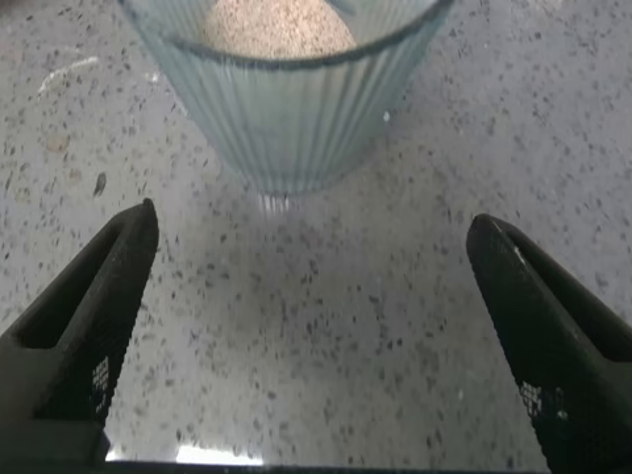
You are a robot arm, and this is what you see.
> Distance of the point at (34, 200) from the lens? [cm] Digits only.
17.9
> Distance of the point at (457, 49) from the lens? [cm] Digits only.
20.6
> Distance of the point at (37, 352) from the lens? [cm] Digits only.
6.9
